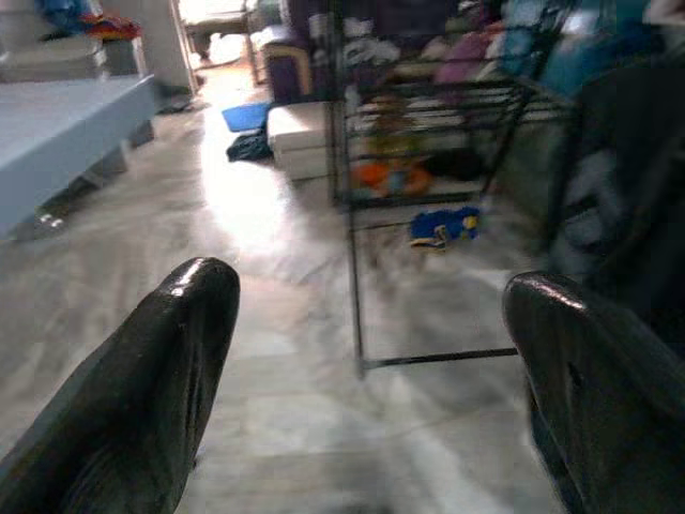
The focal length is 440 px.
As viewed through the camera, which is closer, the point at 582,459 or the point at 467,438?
the point at 582,459

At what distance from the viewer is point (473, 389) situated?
978mm

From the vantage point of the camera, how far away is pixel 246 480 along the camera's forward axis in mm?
848

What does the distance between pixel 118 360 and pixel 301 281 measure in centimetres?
126.6

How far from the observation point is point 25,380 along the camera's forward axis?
1.050m

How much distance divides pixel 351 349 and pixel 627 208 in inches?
29.55

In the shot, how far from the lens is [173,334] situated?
69mm

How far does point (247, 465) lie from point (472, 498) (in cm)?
43.7

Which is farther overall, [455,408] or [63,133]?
[455,408]

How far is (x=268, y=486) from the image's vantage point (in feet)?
2.746

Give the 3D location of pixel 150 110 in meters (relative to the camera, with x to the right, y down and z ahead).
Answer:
(-0.261, -0.196, 0.585)

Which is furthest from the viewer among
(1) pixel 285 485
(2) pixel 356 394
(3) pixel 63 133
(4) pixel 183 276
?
(2) pixel 356 394

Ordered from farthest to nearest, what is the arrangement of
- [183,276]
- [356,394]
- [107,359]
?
[356,394] > [183,276] > [107,359]

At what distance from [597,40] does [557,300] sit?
4.398 ft

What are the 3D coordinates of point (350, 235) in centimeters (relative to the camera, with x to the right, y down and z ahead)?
(1.2, -4.6, 93.4)

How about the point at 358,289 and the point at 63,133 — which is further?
the point at 358,289

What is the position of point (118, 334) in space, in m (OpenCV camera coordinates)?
(-0.035, 0.012, 0.067)

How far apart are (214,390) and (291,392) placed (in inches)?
37.48

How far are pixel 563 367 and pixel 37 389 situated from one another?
125.3 cm

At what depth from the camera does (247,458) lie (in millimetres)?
879

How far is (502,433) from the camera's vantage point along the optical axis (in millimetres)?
894

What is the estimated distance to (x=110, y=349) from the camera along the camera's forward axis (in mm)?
63

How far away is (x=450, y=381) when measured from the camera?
999mm
